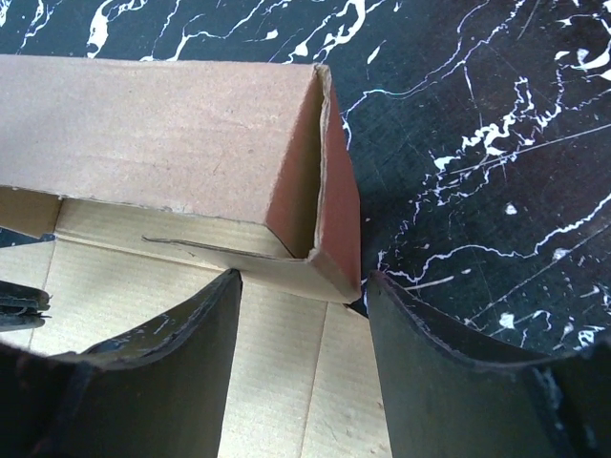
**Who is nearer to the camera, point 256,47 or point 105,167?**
Point 105,167

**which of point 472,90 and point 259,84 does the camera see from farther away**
Point 472,90

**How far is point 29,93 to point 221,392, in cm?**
11.3 centimetres

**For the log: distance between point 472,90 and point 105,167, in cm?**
16.1 centimetres

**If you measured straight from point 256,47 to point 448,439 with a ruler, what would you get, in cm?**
20.7 centimetres

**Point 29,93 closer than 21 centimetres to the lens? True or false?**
True

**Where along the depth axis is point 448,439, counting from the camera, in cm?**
7.0 centimetres

